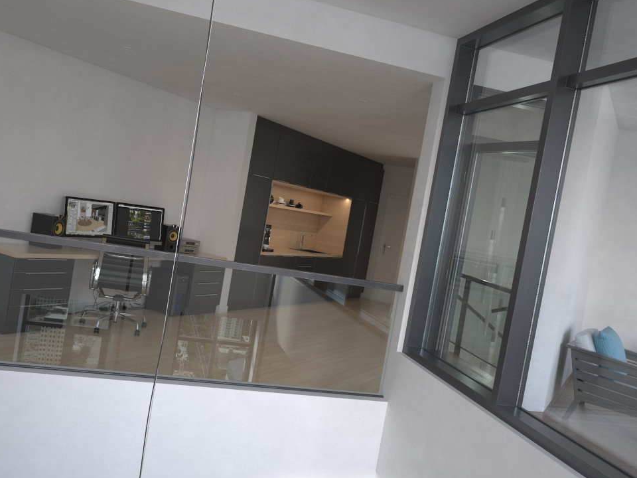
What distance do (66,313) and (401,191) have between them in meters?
8.40

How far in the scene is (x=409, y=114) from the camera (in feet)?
20.0

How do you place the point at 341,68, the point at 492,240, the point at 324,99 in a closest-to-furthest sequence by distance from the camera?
the point at 492,240 < the point at 341,68 < the point at 324,99

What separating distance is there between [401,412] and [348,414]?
1.37 ft

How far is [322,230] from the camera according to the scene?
36.0 ft

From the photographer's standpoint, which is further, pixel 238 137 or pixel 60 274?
pixel 238 137

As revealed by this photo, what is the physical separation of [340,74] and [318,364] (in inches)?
92.5

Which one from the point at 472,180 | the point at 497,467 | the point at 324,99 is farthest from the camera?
the point at 324,99

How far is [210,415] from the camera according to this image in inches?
165

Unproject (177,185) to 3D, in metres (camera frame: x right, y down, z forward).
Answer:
(-1.83, -0.69, 7.62)

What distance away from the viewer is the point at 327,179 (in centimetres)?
979

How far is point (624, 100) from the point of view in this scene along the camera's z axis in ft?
9.46

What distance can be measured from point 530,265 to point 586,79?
102 centimetres

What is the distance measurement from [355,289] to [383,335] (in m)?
0.44

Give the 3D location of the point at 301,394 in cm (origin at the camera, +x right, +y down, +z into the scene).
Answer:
(-13, 115, 437)

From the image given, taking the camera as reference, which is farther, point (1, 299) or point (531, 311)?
point (1, 299)

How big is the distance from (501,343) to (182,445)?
232cm

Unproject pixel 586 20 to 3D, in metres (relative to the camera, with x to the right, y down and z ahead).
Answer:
(1.46, -1.19, 3.23)

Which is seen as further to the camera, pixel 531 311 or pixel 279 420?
pixel 279 420

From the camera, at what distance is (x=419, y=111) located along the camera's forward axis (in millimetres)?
5833

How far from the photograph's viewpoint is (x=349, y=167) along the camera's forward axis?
10394 millimetres

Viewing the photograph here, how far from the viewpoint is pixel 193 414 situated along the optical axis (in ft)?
13.6

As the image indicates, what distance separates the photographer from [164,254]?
13.4 feet
